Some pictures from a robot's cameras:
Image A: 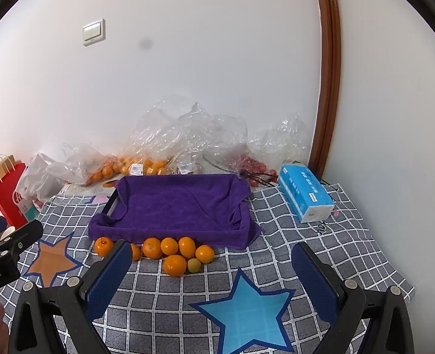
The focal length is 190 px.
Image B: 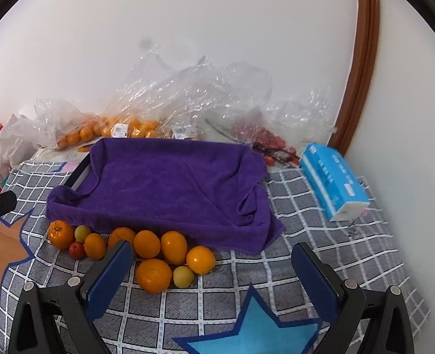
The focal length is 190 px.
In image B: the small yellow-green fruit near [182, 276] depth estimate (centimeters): 18
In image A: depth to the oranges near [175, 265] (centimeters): 29
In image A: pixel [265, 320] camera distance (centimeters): 22
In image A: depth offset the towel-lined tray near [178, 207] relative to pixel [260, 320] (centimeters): 23
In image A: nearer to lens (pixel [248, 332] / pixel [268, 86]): pixel [248, 332]
